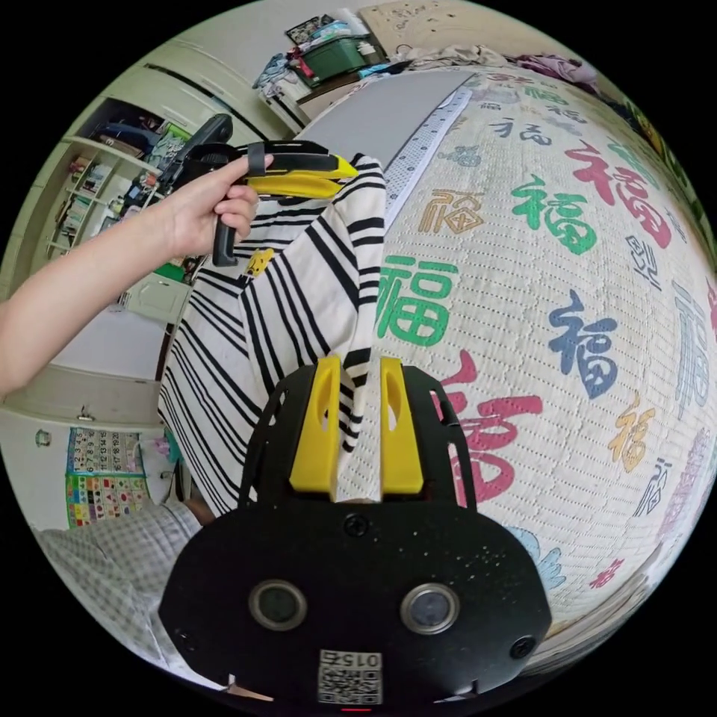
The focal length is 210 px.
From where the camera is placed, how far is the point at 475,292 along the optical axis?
157 mm

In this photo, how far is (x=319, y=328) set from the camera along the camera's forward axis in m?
0.217

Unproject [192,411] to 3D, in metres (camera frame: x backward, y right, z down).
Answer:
(-0.330, -0.321, 0.095)

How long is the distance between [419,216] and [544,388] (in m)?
0.207

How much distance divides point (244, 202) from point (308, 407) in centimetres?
24.0

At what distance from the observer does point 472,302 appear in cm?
15.7

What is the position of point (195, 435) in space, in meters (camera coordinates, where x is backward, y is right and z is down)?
(-0.317, -0.308, 0.138)

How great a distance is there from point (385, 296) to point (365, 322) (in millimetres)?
34

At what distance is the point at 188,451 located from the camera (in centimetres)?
32.9

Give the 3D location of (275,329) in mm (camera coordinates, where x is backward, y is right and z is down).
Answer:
(-247, -101, -41)

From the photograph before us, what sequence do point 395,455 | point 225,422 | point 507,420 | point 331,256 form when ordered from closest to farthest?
point 395,455 → point 507,420 → point 331,256 → point 225,422

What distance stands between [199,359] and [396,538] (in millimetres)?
433

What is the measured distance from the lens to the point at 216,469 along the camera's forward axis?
0.892 feet

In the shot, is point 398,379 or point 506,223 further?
point 506,223

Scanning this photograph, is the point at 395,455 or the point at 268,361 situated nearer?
the point at 395,455

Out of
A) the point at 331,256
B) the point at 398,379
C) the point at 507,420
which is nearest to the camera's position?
the point at 398,379

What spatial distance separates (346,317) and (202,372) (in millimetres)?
306

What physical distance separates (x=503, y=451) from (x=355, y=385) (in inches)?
5.30

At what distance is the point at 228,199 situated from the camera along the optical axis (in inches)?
6.46

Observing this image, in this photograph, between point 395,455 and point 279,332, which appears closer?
point 395,455

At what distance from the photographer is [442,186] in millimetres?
185

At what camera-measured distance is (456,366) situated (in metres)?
0.157

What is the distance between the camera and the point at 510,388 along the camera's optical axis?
5.30 inches
